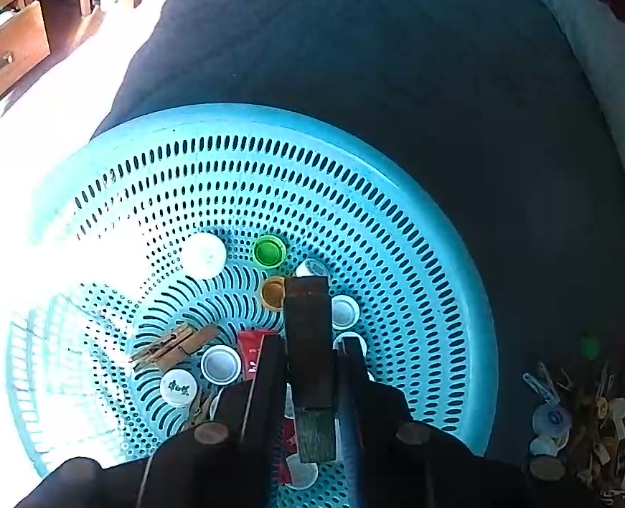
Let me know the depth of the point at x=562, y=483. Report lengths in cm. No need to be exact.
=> Approx. 6 centimeters
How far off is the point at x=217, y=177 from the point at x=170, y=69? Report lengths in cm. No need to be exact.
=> Approx. 20 centimeters
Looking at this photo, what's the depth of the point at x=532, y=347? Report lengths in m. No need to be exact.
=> Approx. 0.46 meters
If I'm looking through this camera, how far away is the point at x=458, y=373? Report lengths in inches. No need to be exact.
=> Approx. 12 inches
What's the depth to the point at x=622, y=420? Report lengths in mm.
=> Approx. 444 millimeters
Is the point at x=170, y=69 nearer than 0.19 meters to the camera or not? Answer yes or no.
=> No
